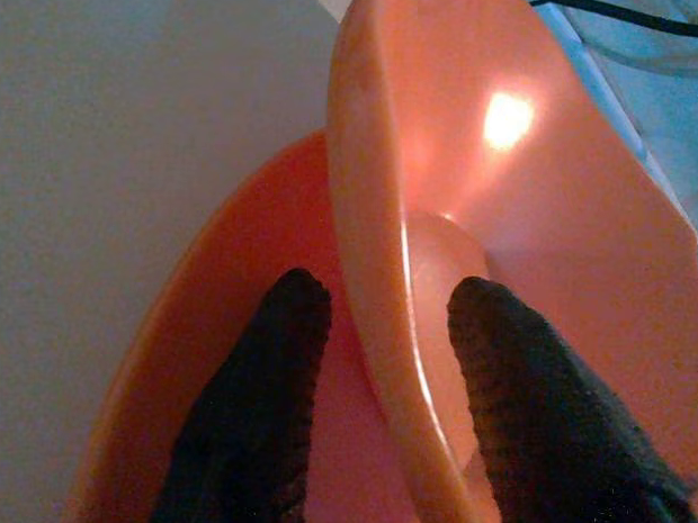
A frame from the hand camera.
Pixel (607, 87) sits 14.6 in from the camera.
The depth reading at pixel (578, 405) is 2.4 in.
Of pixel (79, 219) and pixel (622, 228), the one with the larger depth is pixel (622, 228).
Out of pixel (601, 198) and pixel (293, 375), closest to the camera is pixel (293, 375).
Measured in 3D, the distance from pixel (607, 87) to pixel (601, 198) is 10.1 in.
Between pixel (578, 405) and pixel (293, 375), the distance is 1.6 in.
